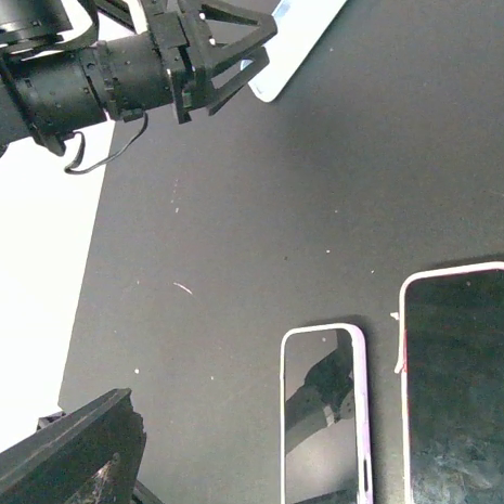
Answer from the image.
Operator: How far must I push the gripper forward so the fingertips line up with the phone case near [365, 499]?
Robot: 4.0 in.
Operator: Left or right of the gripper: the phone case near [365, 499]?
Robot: Right.
